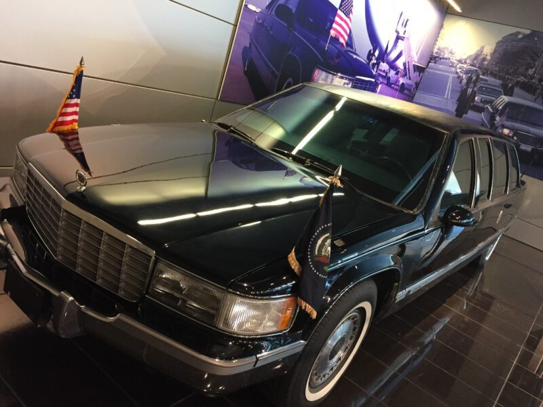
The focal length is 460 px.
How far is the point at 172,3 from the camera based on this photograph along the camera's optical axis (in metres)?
4.64

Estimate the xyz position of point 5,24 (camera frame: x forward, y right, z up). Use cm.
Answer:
(349, -200, 134)

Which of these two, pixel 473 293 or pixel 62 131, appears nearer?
pixel 62 131

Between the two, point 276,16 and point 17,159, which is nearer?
point 17,159

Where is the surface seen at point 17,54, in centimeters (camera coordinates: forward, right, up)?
(364, -199, 117)

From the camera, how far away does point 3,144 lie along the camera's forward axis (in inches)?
149

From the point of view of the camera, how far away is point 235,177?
232 centimetres

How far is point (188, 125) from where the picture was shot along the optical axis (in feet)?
10.2

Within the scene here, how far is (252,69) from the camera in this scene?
605 cm

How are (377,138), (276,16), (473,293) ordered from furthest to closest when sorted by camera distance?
(276,16) > (473,293) > (377,138)

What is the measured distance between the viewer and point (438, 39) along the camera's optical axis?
10.6 meters

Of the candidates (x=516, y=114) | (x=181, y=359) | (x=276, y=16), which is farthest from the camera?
(x=516, y=114)

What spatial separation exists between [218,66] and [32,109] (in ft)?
7.59

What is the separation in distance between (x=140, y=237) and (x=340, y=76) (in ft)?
21.9

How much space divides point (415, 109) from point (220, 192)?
1.87m

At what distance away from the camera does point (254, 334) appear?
176cm

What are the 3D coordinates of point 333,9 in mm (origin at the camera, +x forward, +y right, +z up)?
(6945, 928, 2896)

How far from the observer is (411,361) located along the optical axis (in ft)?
10.4

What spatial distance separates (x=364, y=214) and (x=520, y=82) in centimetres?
848

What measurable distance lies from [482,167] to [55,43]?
356cm

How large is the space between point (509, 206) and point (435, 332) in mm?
1774

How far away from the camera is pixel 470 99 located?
9.88 meters

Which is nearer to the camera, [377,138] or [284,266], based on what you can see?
[284,266]
